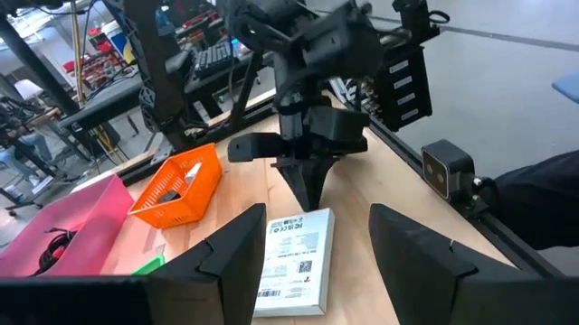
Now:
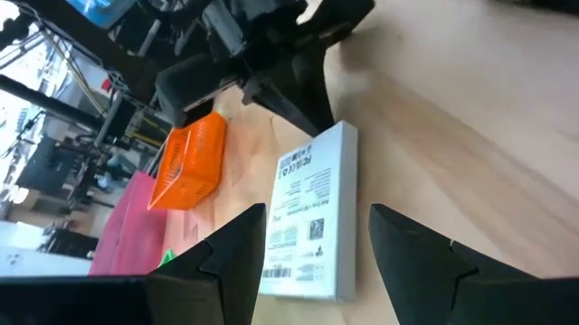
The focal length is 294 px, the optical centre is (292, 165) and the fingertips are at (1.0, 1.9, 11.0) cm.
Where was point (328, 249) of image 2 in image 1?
[315, 278]
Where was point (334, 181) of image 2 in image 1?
[321, 240]
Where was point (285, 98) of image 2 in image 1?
[302, 178]
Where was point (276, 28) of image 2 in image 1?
[320, 141]
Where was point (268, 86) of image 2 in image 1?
[298, 167]
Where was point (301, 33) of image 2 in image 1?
[326, 146]
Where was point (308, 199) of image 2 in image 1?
[298, 248]
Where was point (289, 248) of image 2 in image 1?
[279, 278]
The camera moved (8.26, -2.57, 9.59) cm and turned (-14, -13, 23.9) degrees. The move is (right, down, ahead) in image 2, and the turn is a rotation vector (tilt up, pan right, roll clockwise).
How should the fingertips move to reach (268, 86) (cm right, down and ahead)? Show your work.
Match in image 1: (298, 167)
Lens distortion: small
Without the rotation = (298, 167) rotated by (14, 13, -23.9) degrees = (351, 77)
Disparity in x = 351 − 268 = 83 px
Pixels from centre = 351 − 292 = 59 px
Depth = (focal length × move right − pixels from centre × move ahead) ÷ disparity = (294 × 8.26 − 59 × 9.59) ÷ 83 = (2428.44 − 565.81) ÷ 83 = 1862.63 ÷ 83 = 22.4 cm
Right of the camera = (x − centre x) × depth ÷ focal length = (268 − 292) × 22.4 ÷ 294 = -1.8 cm
Down from the camera = (y − centre y) × depth ÷ focal length = (86 − 165) × 22.4 ÷ 294 = -6.0 cm
Offset = (right, down, depth) − fingertips = (-1.8, -6.0, 22.4) − (1.0, 1.9, 11.0) = (-2.8, -7.9, 11.4) cm
Between the fingers? no
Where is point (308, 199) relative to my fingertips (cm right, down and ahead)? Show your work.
Match in image 1: (298, 248)
Lens distortion: small
Without the rotation = (298, 248) rotated by (14, 13, -23.9) degrees = (382, 154)
Disparity in x = 382 − 308 = 74 px
Pixels from centre = 382 − 292 = 90 px
Depth = (focal length × move right − pixels from centre × move ahead) ÷ disparity = (294 × 8.26 − 90 × 9.59) ÷ 74 = (2428.44 − 863.1) ÷ 74 = 1565.34 ÷ 74 = 21.2 cm
Right of the camera = (x − centre x) × depth ÷ focal length = (308 − 292) × 21.2 ÷ 294 = 1.2 cm
Down from the camera = (y − centre y) × depth ÷ focal length = (199 − 165) × 21.2 ÷ 294 = 2.5 cm
Offset = (right, down, depth) − fingertips = (1.2, 2.5, 21.2) − (1.0, 1.9, 11.0) = (0.2, 0.6, 10.2) cm
Between the fingers? no
